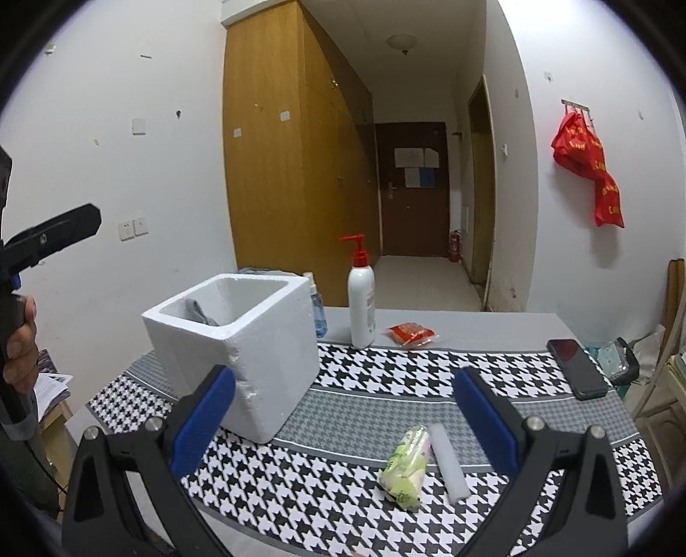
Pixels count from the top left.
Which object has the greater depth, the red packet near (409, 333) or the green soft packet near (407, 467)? red packet
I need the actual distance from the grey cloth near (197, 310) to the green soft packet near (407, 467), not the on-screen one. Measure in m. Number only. 0.32
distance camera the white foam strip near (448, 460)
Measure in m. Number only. 0.23
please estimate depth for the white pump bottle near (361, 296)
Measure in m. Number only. 0.44
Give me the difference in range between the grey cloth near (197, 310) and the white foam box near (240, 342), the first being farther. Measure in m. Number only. 0.09
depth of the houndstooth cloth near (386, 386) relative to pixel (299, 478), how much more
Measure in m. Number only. 0.14
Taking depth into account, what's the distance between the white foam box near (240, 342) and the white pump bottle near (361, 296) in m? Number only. 0.24
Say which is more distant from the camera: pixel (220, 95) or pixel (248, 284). pixel (220, 95)
